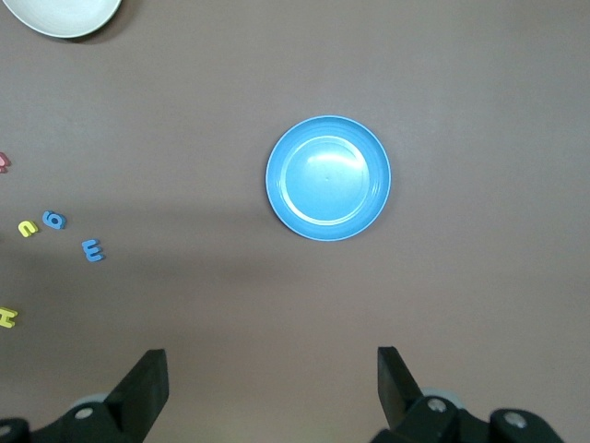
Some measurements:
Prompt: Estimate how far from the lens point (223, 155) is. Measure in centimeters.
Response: It's 58.2 cm away.

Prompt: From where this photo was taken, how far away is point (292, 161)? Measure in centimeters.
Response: Its depth is about 57.7 cm.

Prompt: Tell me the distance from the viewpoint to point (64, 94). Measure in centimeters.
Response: Estimated at 56.8 cm.

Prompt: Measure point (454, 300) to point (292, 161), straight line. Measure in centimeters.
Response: 36.7 cm

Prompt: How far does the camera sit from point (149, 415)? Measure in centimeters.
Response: It's about 13.1 cm away.

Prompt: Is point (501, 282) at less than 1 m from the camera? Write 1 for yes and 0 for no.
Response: 1

